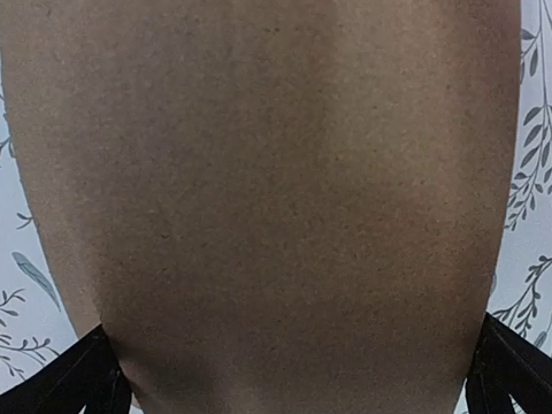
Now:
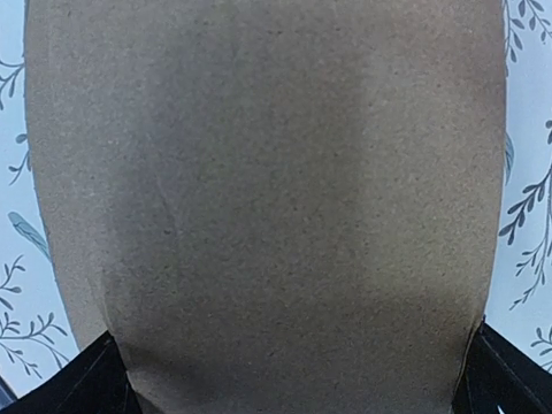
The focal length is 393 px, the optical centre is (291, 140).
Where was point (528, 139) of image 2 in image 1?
[510, 278]
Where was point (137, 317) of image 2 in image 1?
moved
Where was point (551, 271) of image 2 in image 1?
hidden
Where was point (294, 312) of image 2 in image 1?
moved
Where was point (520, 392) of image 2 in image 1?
on the gripper
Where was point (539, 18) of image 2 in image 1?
out of view
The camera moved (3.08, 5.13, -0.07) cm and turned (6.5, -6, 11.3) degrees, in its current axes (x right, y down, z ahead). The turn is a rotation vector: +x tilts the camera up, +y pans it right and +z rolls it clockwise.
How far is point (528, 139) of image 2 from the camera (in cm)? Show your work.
In image 1: (510, 278)
Lens distortion: too large to triangulate
Depth ≈ 12.0 cm
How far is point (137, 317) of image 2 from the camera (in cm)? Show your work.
In image 1: it moved, so can't triangulate
Depth ≈ 7.5 cm
